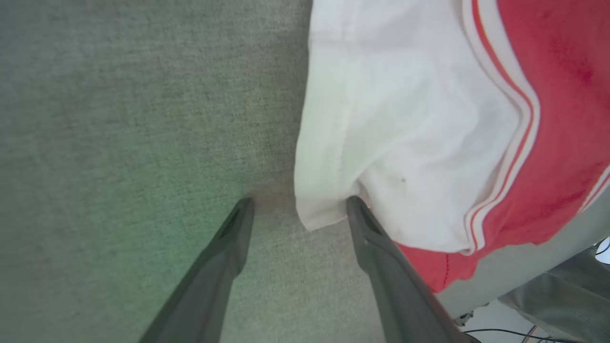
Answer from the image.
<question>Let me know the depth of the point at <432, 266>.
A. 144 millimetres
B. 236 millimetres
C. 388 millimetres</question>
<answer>A</answer>
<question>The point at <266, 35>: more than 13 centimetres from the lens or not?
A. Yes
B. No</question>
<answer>B</answer>
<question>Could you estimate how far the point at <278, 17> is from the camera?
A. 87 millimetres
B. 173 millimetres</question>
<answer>A</answer>
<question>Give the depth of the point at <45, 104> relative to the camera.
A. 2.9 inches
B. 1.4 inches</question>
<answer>A</answer>
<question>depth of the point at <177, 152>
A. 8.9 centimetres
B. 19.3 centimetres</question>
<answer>A</answer>
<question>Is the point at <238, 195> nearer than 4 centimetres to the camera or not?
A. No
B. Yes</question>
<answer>A</answer>
